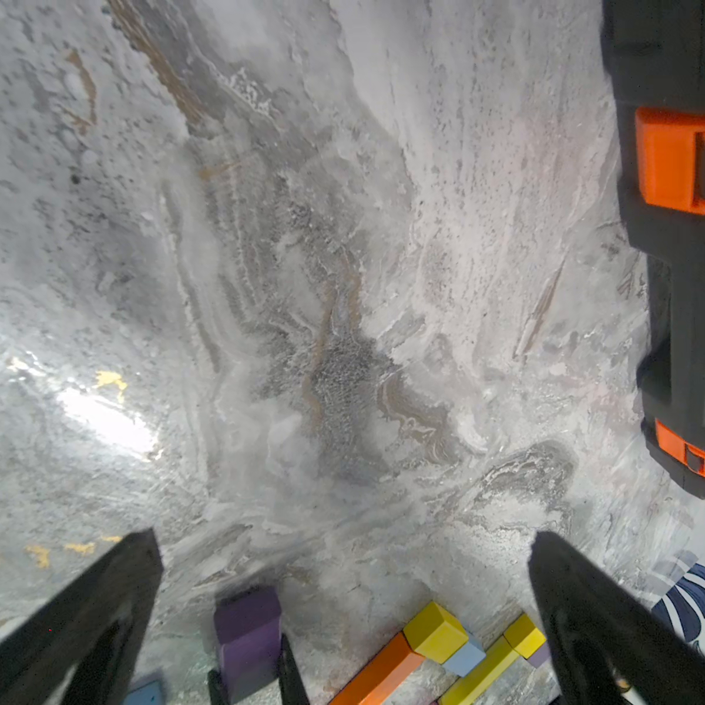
1. What is the fingertip distance to the orange block at (393, 664)? Tell me briefly.
approx 25.2 centimeters
2. How far off is the small yellow block at (436, 635) from the fingertips in each gripper direction? Answer in a sentence.
I'd say 6.7 centimeters to the right, 22.0 centimeters down and 9.9 centimeters forward.
3. gripper to the pale purple block at (248, 620) move?? left right up down fwd back
Reply in plain English.
About 4.6 centimeters to the left, 11.2 centimeters down and 4.8 centimeters forward.
